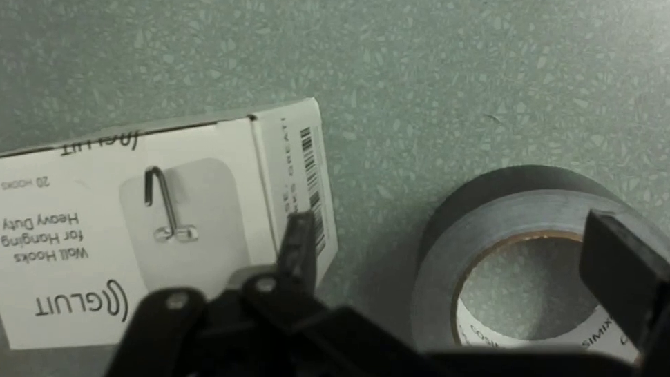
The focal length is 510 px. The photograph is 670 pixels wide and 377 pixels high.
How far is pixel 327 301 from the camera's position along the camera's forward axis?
0.298 metres

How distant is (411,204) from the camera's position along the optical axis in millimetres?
272

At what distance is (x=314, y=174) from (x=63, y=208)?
0.109m

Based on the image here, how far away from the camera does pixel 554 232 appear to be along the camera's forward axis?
0.206m

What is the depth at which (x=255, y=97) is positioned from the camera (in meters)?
0.278

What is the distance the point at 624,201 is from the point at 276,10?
20.1cm

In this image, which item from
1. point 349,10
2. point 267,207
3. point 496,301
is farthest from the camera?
point 496,301

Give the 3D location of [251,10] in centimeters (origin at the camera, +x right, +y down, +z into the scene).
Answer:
(-4.4, -9.5, 26.6)

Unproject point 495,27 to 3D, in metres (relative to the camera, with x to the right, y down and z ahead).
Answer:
(0.078, -0.078, 0.241)

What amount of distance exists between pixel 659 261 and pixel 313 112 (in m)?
0.170

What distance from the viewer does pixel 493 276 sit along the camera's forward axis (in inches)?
10.69

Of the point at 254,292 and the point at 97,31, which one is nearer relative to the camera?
the point at 254,292

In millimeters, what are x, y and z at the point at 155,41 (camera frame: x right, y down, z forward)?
(-100, -82, 283)

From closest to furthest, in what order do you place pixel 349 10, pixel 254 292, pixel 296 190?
1. pixel 254 292
2. pixel 296 190
3. pixel 349 10

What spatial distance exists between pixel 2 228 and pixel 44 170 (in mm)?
35

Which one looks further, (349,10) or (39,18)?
(39,18)

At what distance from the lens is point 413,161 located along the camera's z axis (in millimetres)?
266

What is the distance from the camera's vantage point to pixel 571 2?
0.757 feet

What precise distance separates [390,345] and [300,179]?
14.2cm

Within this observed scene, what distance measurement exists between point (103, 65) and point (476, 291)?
246 mm

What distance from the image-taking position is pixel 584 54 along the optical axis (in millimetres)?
235

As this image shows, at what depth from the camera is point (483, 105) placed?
251mm

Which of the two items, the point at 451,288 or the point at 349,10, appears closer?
the point at 451,288
